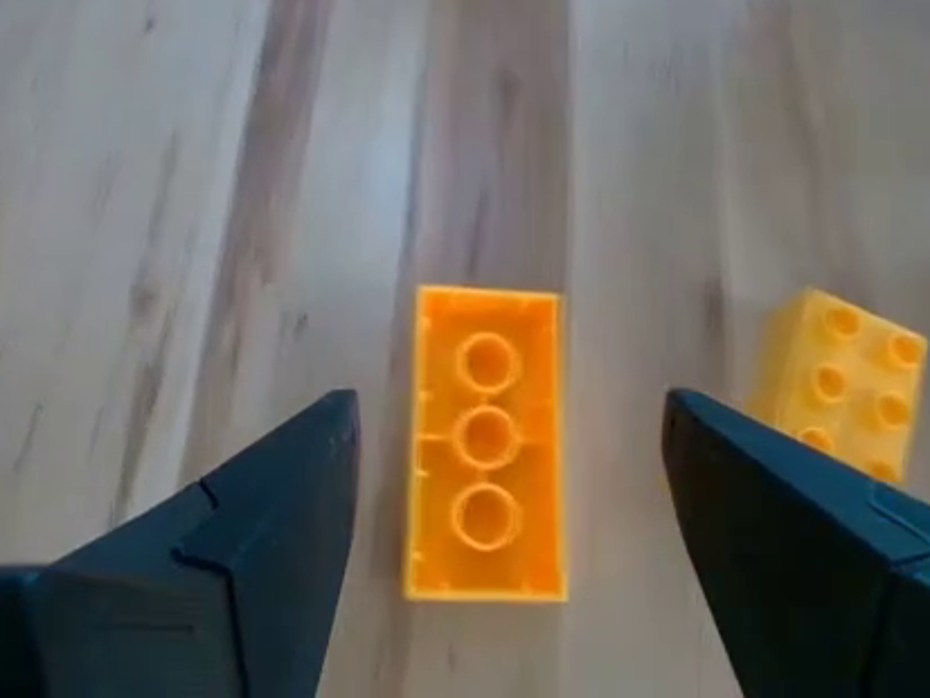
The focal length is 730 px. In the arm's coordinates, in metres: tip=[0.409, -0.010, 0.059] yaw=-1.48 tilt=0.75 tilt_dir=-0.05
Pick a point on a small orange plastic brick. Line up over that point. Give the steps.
Small orange plastic brick: pixel (485, 487)
Spot straight below the gripper: (474, 465)
Gap right in the picture ≈ 0.002 m
Gap up in the picture ≈ -0.004 m
Picture right, in the arm's axes = (cos(yaw), sin(yaw)) = (cos(-1.48), sin(-1.48)) = (0.091, -0.996)
Picture up, in the arm's axes = (-sin(yaw), cos(yaw)) = (0.996, 0.091)
Move = gap right × picture right + gap up × picture up = 0.002 × (0.091, -0.996) + (-0.004) × (0.996, 0.091) = (-0.004, -0.002) m
New position = tip + move = (0.409, -0.010) + (-0.004, -0.002) = (0.405, -0.012) m
Length of the move = √((-0.004)² + (-0.002)²) = 0.004 m
Lined up to begin with (within 0.02 m)? 0.004 < 0.02, so yes
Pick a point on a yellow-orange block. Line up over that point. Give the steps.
Yellow-orange block: pixel (838, 383)
Spot straight below the gripper: (474, 465)
Gap right in the picture ≈ 0.085 m
Gap up in the picture ≈ 0.019 m
Picture right, in the arm's axes = (cos(yaw), sin(yaw)) = (cos(-1.48), sin(-1.48)) = (0.091, -0.996)
Picture up, in the arm's axes = (-sin(yaw), cos(yaw)) = (0.996, 0.091)
Move = gap right × picture right + gap up × picture up = 0.085 × (0.091, -0.996) + 0.019 × (0.996, 0.091) = (0.027, -0.083) m
New position = tip + move = (0.409, -0.010) + (0.027, -0.083) = (0.436, -0.093) m
Length of the move = √(0.027² + (-0.083)²) = 0.087 m
Lined up to begin with (within 0.02 m)? 0.087 ≥ 0.02, so no
